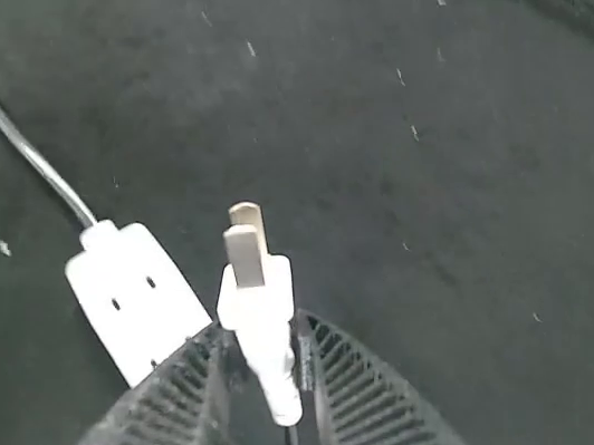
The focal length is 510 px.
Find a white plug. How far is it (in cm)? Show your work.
Position in the image: (255, 293)
Edge pixels: (219, 317), (294, 312)
Size in the image = √((294 - 219)² + (317 - 312)²) = 75 px
True size ≈ 1.8 cm
Distance = focal length · true size / size in the image = 510 · 1.8 / 75 = 12.2 cm
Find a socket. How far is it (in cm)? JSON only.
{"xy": [139, 296], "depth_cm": 16.0}
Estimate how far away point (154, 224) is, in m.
0.18
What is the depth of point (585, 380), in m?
0.20
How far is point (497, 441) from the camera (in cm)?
19.0
